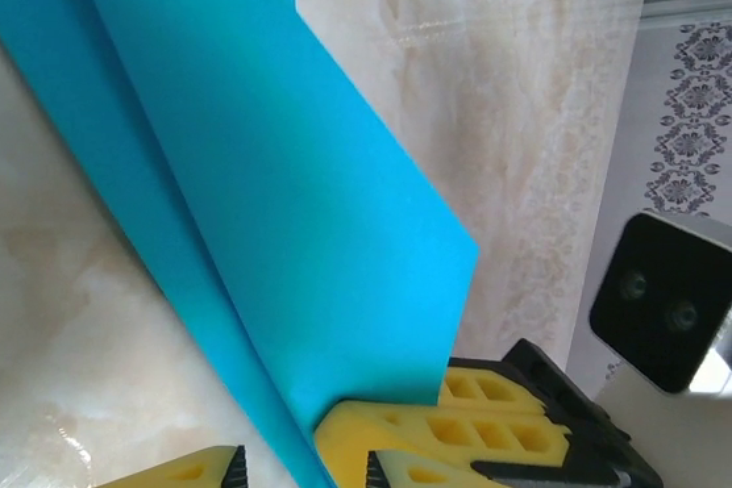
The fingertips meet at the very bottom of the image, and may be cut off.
### How should I move — left/right, up/down — so the gripper aims at the paper at (287, 201)?
4 mm to the left, 41 mm up

### Along the approach axis only, how far from the fingertips to the paper at (287, 201)?
32 mm

